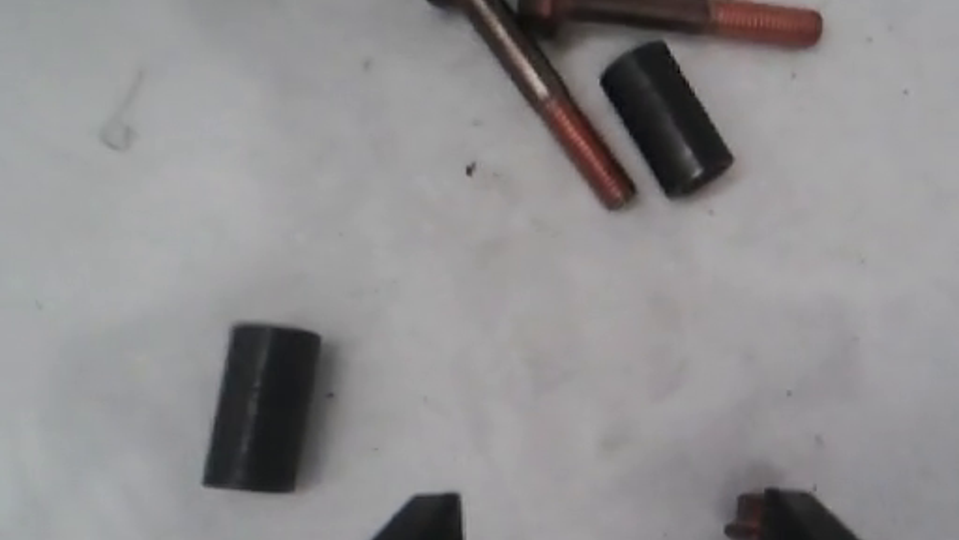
(1) Hey, how wide's the loose sleeve?
Solution: 0.7 inches wide.
(2) Give me the range from the camera to the loose sleeve.
Solution: It's roughly 7.4 inches from the lens.
(3) Next: overall length of the loose sleeve.
Solution: It measures roughly 1.3 inches.
